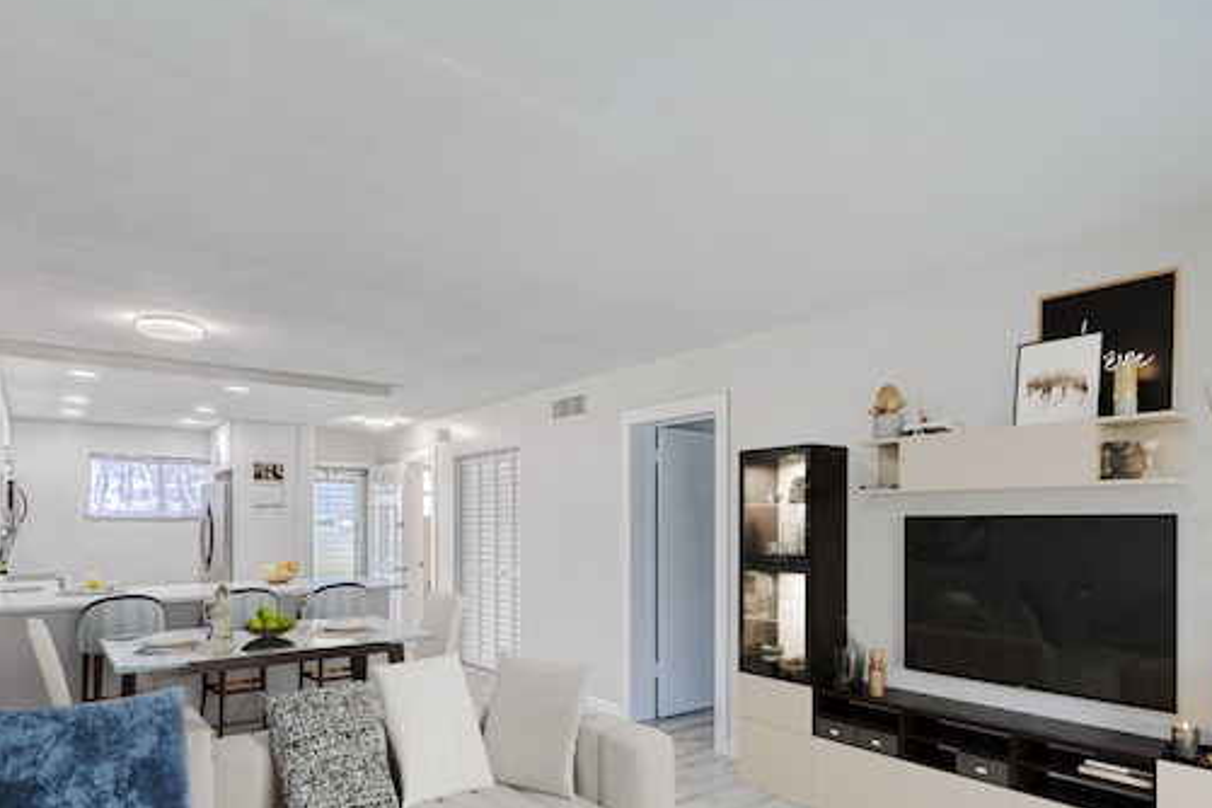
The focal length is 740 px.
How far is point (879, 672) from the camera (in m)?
3.592
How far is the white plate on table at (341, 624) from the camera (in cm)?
467.6
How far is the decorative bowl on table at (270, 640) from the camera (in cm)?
429.7
